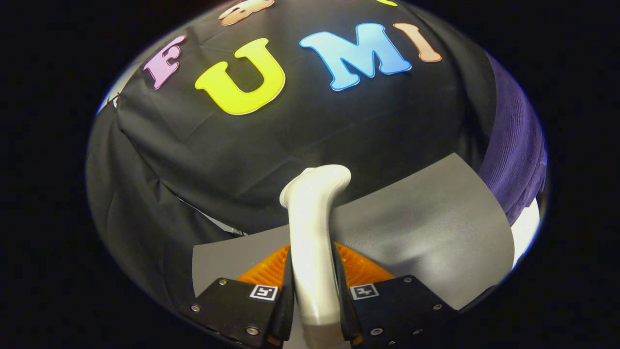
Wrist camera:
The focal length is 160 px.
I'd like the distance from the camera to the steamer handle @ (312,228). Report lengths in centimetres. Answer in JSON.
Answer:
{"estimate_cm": 12.7}
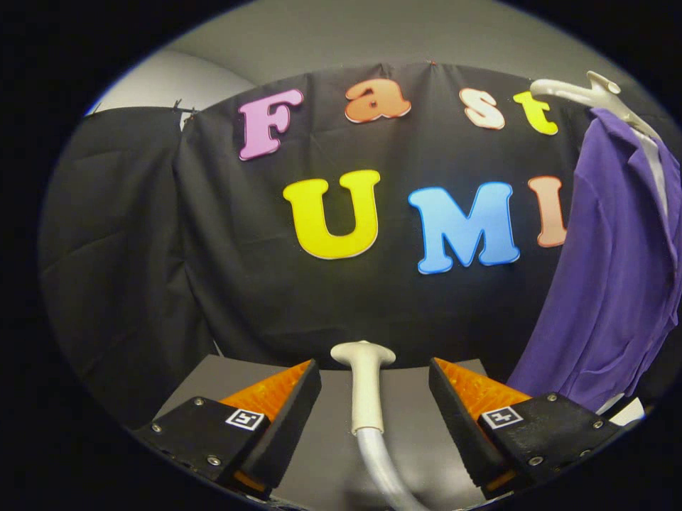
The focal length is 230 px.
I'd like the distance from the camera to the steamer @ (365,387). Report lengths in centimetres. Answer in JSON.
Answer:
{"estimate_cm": 26.8}
